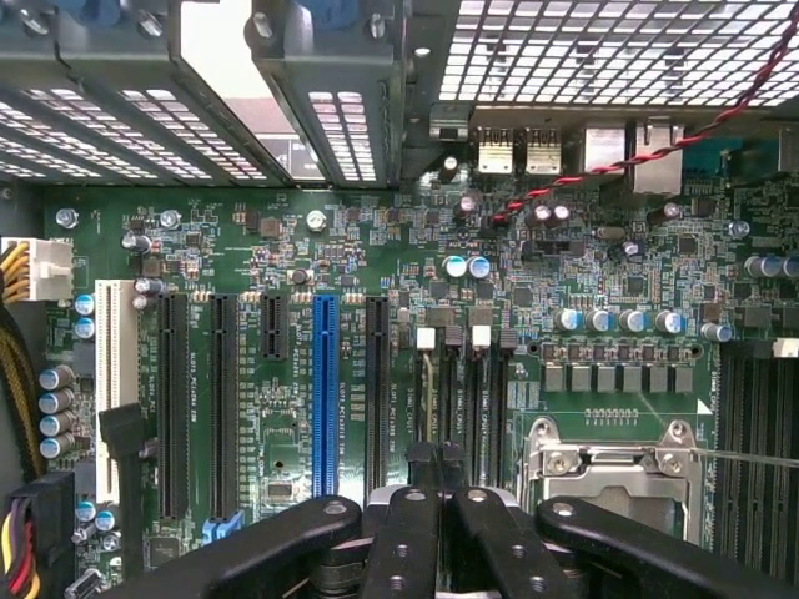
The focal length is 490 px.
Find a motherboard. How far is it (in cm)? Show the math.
Position in the image: (295, 336)
Endpoints: (73, 386), (720, 356)
Size in pixels = √((720 − 73)² + (386 − 356)²) = 648 px
Actual size ≈ 26.5 cm
Distance = focal length × actual size ÷ size in pixels = 490 × 26.5 ÷ 648 = 20.0 cm
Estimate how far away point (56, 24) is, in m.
0.087
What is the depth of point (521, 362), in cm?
19.9
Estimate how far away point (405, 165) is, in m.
0.196
